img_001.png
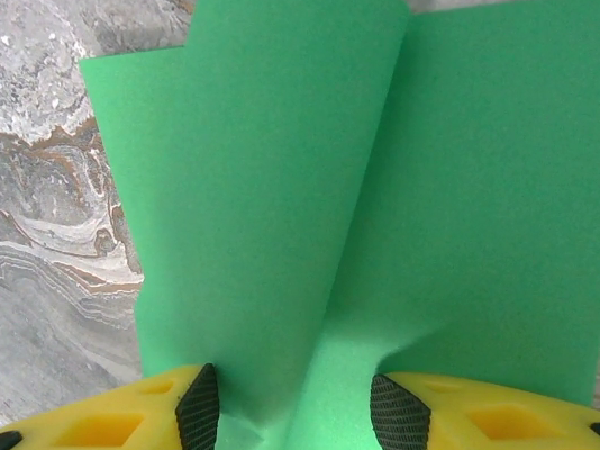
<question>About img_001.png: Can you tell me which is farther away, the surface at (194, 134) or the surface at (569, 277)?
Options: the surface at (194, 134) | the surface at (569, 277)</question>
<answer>the surface at (194, 134)</answer>
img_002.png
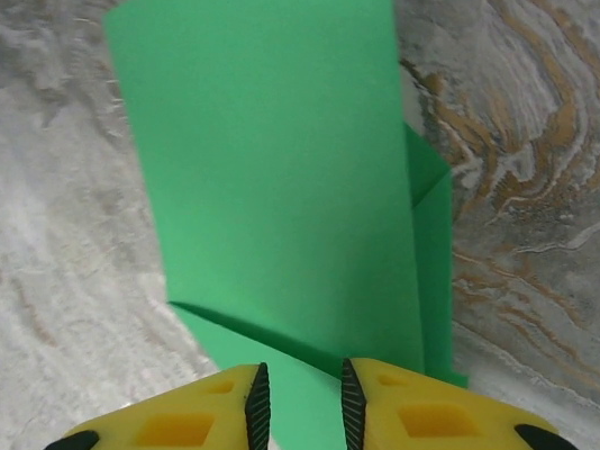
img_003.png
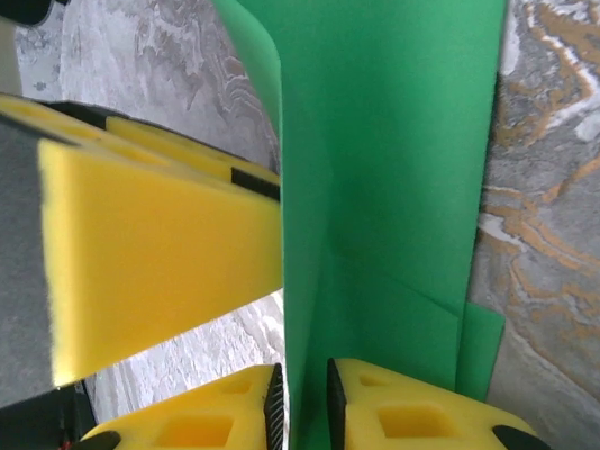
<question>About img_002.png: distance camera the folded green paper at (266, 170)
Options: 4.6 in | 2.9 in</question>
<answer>4.6 in</answer>
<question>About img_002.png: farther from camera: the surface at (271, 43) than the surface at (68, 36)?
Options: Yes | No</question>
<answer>No</answer>
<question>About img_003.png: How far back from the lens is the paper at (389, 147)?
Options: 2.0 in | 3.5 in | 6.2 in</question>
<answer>3.5 in</answer>
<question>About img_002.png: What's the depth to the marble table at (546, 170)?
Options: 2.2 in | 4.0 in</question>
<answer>4.0 in</answer>
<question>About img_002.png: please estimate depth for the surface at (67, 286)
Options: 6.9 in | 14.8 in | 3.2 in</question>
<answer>6.9 in</answer>
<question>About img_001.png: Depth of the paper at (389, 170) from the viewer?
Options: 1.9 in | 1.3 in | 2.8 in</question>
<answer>2.8 in</answer>
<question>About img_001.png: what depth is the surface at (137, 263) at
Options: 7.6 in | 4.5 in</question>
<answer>4.5 in</answer>
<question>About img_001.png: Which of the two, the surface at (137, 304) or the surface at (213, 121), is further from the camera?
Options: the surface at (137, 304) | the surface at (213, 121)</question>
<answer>the surface at (137, 304)</answer>
